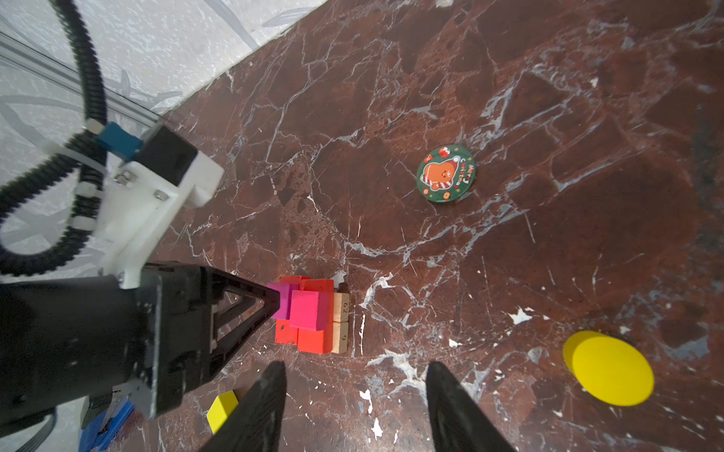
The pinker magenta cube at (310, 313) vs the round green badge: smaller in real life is the pinker magenta cube.
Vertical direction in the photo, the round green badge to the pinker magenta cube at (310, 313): down.
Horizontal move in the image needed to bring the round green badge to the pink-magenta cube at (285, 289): left.
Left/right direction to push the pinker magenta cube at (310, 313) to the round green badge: right.
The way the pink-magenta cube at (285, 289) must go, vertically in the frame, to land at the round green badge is up.
